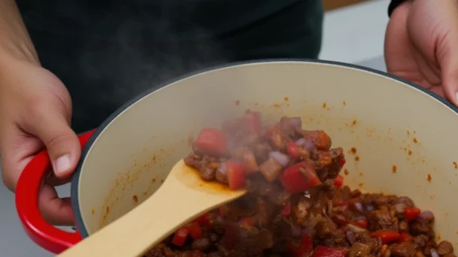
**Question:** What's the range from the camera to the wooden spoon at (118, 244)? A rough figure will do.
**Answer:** About 58 centimetres from the camera.

